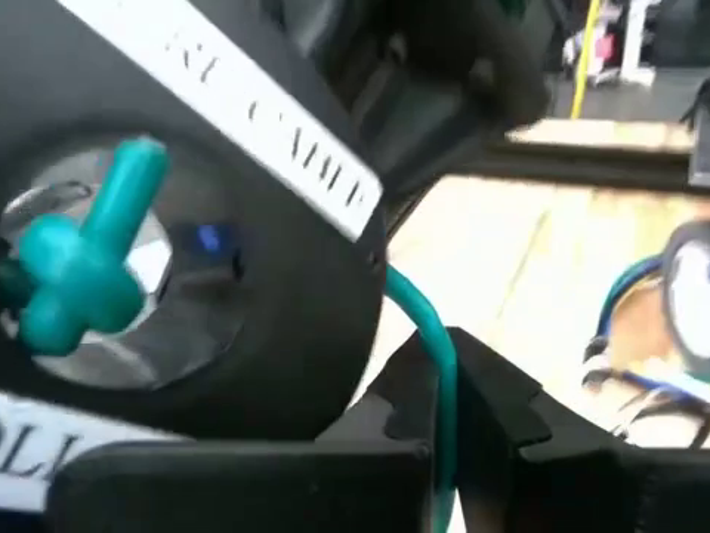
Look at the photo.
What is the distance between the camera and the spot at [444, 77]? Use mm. Somewhere near 99 millimetres.
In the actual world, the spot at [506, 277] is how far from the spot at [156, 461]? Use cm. Estimated: 41.6 centimetres.
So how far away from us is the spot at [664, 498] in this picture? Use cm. 3.2 centimetres or so.
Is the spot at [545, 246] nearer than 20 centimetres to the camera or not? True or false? False.
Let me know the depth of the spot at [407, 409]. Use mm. The spot at [407, 409] sits about 67 millimetres away.
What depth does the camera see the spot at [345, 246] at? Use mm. Approximately 67 millimetres.
